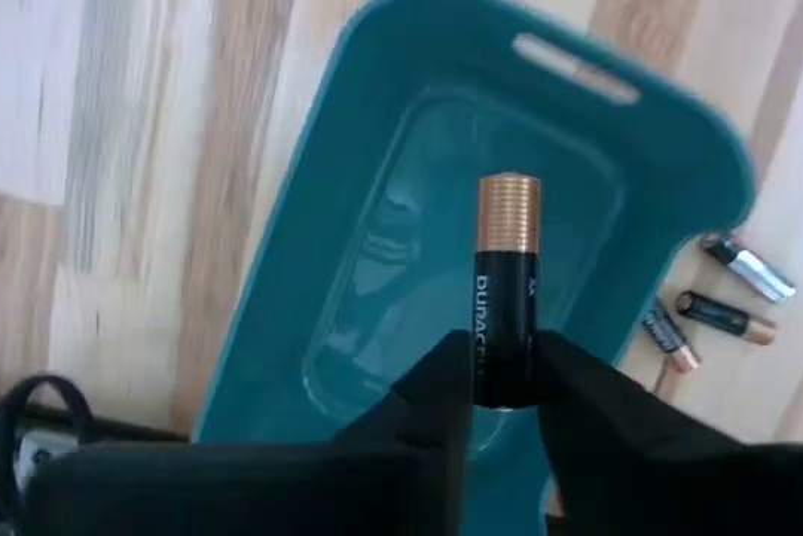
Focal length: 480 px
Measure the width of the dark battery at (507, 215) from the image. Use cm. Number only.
1.3
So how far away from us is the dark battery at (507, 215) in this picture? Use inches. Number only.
3.8
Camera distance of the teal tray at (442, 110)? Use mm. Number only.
228
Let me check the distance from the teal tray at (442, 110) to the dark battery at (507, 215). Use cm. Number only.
14.7
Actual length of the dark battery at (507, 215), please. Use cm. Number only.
4.7
